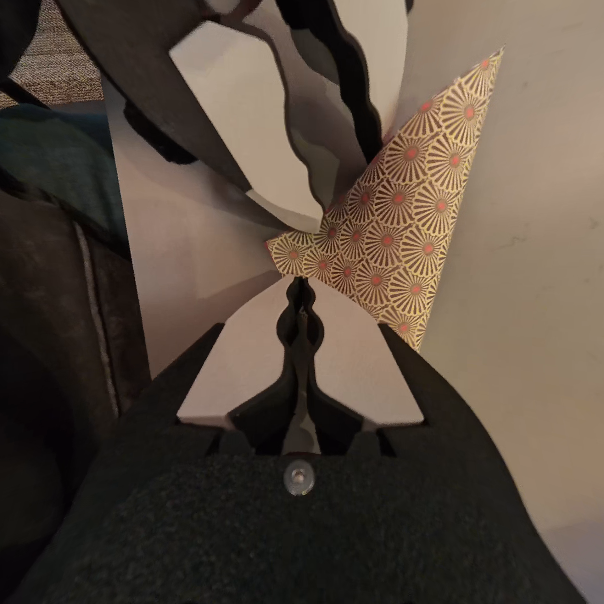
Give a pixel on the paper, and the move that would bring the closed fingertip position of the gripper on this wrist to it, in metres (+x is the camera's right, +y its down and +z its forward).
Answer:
(392, 235), offset (0.041, -0.019, -0.029)

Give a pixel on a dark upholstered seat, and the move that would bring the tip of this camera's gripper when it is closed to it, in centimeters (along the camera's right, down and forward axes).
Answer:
(49, 310), offset (-16.6, 1.6, 2.4)

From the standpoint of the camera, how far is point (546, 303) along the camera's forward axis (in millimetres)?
158

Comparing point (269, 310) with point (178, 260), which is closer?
point (269, 310)

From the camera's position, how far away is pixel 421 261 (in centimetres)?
11.2

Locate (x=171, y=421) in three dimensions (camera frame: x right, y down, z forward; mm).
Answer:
(-32, 29, 62)

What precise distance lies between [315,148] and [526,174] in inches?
5.12

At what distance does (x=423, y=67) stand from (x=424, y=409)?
190mm

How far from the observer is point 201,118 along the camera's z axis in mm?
72

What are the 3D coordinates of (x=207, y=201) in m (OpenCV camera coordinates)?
(-0.053, -0.056, 0.142)

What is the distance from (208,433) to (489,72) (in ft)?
0.514

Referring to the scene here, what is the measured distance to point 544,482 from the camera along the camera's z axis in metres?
0.160

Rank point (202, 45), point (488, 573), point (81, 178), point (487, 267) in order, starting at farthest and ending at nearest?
point (81, 178), point (487, 267), point (202, 45), point (488, 573)

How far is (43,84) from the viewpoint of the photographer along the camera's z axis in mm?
787

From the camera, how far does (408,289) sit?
4.49 inches

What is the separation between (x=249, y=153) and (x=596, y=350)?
232 millimetres

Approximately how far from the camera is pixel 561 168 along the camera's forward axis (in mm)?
156

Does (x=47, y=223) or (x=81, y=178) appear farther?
(x=81, y=178)

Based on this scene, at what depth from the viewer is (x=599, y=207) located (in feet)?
0.521
